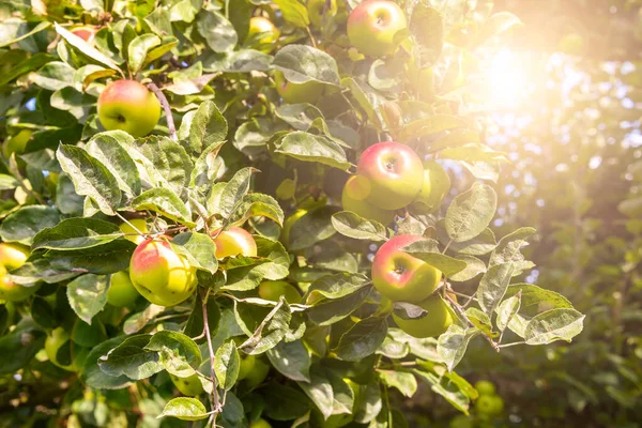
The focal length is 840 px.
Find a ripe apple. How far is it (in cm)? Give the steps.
Pixel: (162, 273)
Edge pixels: (135, 249), (188, 296)
Size in the image = sqrt((188 - 135)^2 + (296 - 249)^2) = 71 px
True size: about 6.8 cm
Distance = focal length * true size / size in the image = 840 * 6.8 / 71 = 80.5 cm
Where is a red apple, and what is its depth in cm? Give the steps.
Pixel: (391, 174)
Edge pixels: (378, 143), (403, 205)
Size in the image = sqrt((403 - 378)^2 + (205 - 143)^2) = 67 px
True size: about 7.4 cm
Distance = focal length * true size / size in the image = 840 * 7.4 / 67 = 92.8 cm
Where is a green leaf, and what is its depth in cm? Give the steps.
Pixel: (76, 234)
Edge pixels: (33, 240), (119, 229)
Size in the image = sqrt((119 - 33)^2 + (240 - 229)^2) = 87 px
True size: about 8.3 cm
Distance = focal length * true size / size in the image = 840 * 8.3 / 87 = 80.1 cm
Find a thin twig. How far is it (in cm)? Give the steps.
Pixel: (166, 110)
Edge pixels: (153, 82), (177, 140)
Size in the image = sqrt((177 - 153)^2 + (140 - 82)^2) = 63 px
True size: about 6.7 cm
Distance = focal length * true size / size in the image = 840 * 6.7 / 63 = 89.3 cm
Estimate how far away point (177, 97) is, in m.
1.025
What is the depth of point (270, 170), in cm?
108.6
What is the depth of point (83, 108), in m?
1.053
